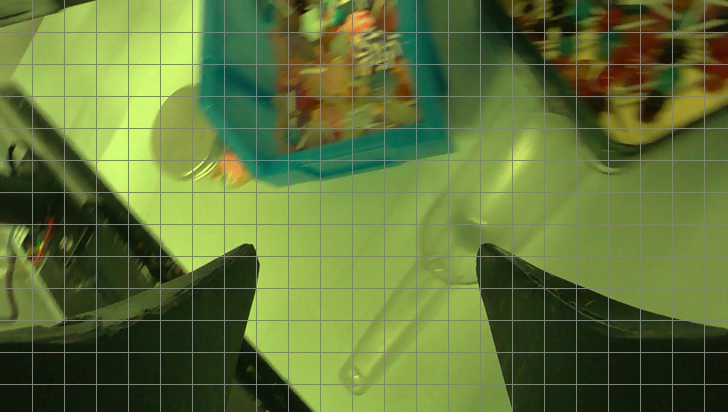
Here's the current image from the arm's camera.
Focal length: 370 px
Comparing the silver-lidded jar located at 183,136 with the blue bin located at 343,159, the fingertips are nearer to the blue bin.
